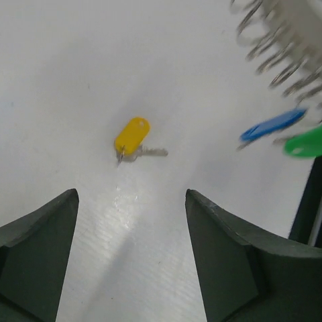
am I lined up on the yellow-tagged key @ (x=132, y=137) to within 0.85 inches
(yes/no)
no

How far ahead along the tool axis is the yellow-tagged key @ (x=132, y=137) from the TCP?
9.6 centimetres

